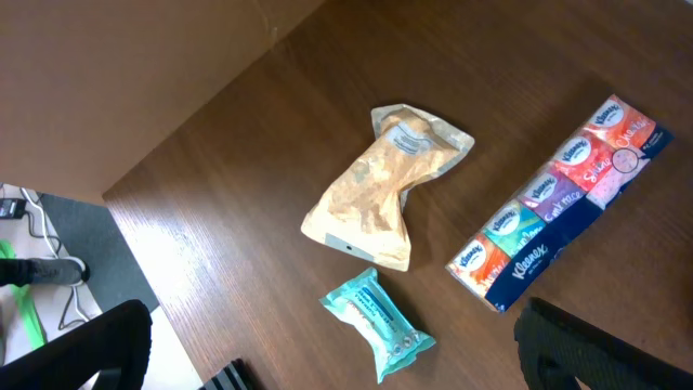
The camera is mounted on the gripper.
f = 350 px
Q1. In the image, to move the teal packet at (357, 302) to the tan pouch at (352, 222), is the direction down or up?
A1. up

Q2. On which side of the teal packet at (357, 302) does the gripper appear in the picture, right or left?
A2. left

